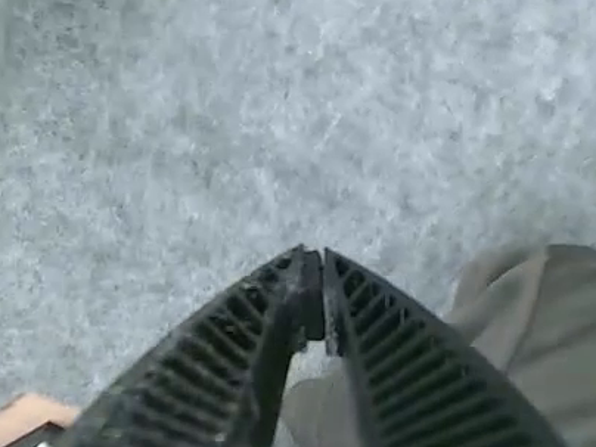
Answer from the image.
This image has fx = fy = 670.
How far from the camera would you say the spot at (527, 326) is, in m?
0.189 meters from the camera.

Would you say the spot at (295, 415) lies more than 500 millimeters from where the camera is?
nope

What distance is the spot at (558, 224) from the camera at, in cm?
I'd estimate 23.7 centimeters.

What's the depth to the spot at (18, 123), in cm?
21.5 centimeters or so.

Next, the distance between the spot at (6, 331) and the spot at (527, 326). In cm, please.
16.5 centimeters

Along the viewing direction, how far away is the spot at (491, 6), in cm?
Close to 21.8 centimeters.

